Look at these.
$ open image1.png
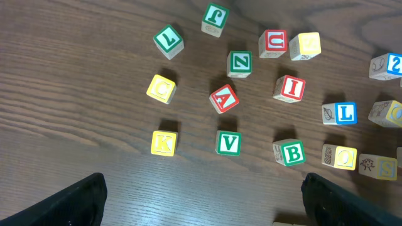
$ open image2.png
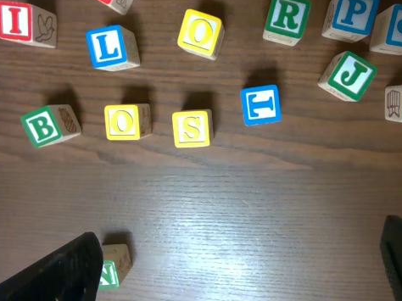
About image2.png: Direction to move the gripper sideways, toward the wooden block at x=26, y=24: left.
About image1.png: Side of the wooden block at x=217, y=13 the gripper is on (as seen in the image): left
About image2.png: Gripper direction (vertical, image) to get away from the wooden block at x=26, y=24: down.
